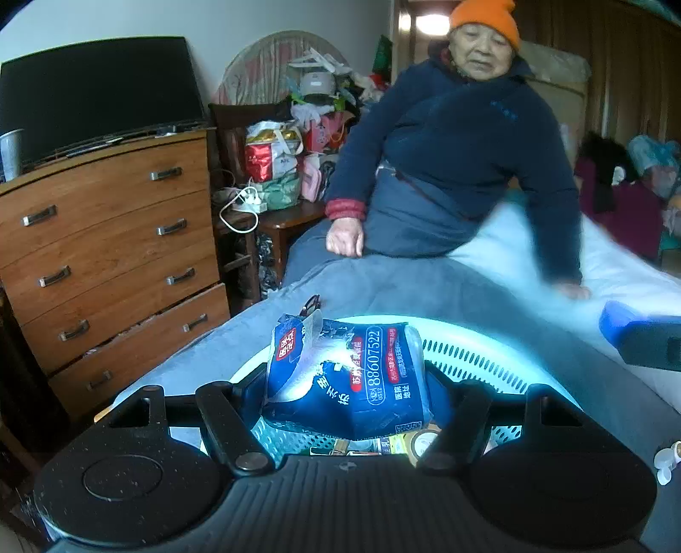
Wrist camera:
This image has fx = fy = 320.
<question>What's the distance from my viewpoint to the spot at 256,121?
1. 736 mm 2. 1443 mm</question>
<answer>2. 1443 mm</answer>
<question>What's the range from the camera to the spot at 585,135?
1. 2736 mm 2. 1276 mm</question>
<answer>2. 1276 mm</answer>
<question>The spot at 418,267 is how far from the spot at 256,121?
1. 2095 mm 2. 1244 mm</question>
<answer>2. 1244 mm</answer>
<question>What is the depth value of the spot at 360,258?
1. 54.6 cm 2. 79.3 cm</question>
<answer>2. 79.3 cm</answer>
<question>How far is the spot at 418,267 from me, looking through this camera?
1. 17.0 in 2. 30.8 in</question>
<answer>2. 30.8 in</answer>
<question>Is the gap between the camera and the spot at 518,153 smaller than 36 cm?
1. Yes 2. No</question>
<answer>2. No</answer>
